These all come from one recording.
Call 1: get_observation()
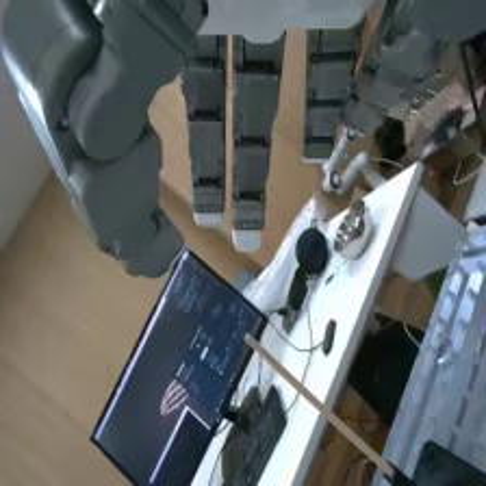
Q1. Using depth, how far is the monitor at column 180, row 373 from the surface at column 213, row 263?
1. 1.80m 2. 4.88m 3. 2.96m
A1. 1. 1.80m

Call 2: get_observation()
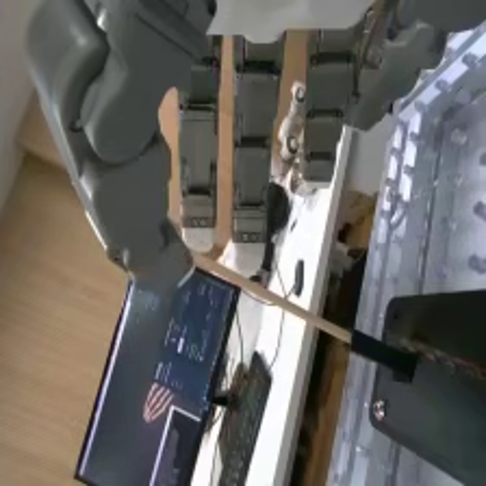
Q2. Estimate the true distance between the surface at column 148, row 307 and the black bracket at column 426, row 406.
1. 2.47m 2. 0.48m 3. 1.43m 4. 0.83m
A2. 4. 0.83m

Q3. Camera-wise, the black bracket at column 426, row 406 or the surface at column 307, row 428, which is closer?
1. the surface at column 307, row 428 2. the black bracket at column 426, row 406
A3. 2. the black bracket at column 426, row 406

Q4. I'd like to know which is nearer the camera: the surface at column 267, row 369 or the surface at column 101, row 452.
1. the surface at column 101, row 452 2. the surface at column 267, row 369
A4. 2. the surface at column 267, row 369

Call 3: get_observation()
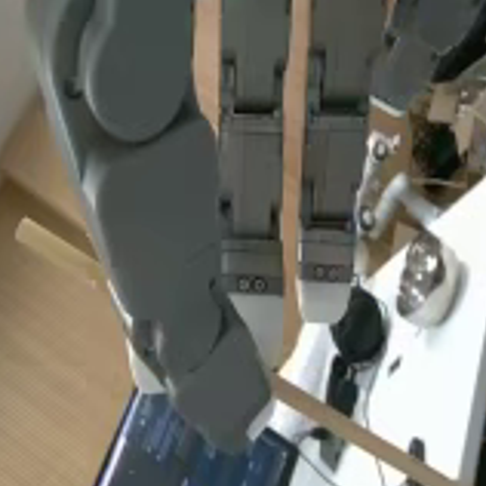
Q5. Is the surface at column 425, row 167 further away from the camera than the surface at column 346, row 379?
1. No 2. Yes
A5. 2. Yes

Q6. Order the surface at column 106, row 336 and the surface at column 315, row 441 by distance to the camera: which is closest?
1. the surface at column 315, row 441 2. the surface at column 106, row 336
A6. 1. the surface at column 315, row 441

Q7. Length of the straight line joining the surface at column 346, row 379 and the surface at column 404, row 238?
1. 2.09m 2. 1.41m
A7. 2. 1.41m

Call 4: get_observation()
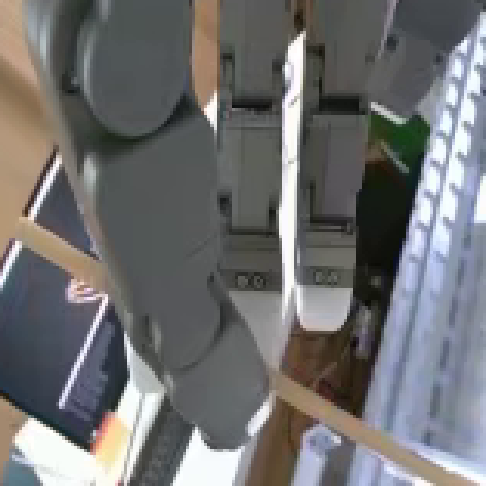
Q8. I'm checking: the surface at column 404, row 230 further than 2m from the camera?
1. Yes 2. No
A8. 2. No

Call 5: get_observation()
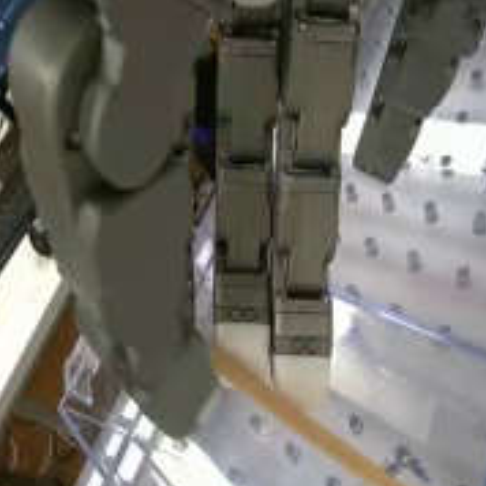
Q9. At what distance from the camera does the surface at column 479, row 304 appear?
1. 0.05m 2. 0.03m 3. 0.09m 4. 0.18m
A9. 4. 0.18m

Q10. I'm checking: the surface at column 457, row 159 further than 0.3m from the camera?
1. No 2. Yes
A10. 1. No

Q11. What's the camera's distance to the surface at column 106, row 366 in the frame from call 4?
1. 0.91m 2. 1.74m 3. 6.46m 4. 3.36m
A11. 1. 0.91m

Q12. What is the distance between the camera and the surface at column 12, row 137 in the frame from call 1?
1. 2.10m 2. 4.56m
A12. 1. 2.10m

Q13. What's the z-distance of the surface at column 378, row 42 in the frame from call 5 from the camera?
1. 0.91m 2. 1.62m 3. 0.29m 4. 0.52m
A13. 3. 0.29m

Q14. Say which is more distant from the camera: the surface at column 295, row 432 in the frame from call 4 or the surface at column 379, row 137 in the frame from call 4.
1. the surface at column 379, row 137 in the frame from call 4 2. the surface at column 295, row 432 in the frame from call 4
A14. 2. the surface at column 295, row 432 in the frame from call 4

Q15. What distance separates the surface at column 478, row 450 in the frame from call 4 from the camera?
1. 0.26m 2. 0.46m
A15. 1. 0.26m

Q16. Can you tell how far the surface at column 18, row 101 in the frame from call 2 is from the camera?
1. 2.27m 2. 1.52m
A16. 1. 2.27m

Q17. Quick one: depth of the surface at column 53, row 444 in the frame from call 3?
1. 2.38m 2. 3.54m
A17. 1. 2.38m

